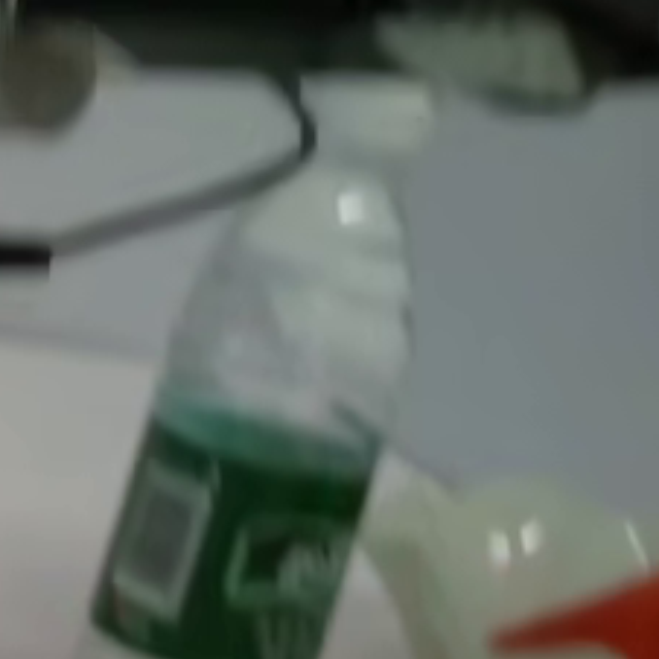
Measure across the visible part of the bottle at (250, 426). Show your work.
Actual size ≈ 5.7 cm
Endpoints: (151, 409), (381, 450)
Size in pixels = sqrt((381 - 151)^2 + (450 - 409)^2) = 234 px
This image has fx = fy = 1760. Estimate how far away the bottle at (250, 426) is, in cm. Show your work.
Distance from the camera = focal length * actual size / size in pixels = 1760 * 5.7 / 234 = 42.9 cm
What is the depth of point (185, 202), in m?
0.891
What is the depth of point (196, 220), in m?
0.896
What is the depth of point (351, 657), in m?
0.549
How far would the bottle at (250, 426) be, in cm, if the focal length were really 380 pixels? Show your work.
Distance from the camera = focal length * actual size / size in pixels = 380 * 5.7 / 234 = 9.3 cm
